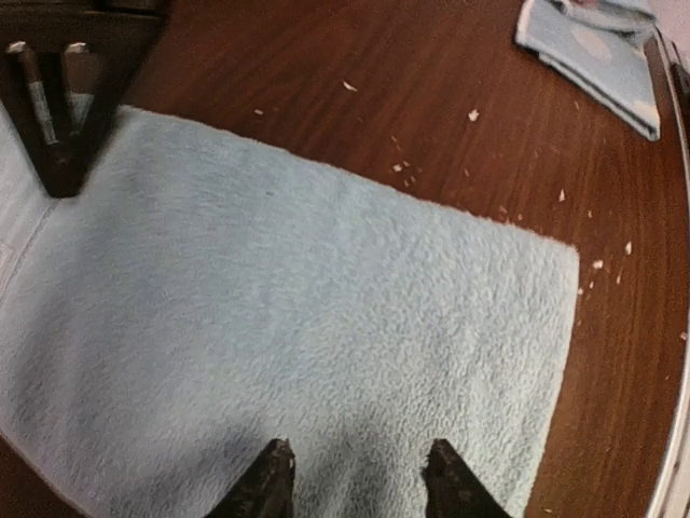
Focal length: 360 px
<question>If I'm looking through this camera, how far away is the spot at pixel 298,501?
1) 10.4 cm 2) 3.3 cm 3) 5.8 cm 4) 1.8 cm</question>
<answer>1</answer>
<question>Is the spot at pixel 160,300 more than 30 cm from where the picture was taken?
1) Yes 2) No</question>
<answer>2</answer>
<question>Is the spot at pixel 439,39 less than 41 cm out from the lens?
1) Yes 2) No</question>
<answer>1</answer>
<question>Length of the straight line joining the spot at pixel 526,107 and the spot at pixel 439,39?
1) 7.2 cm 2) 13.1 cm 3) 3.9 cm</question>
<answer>1</answer>
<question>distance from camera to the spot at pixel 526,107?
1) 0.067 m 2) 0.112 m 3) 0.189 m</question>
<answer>3</answer>
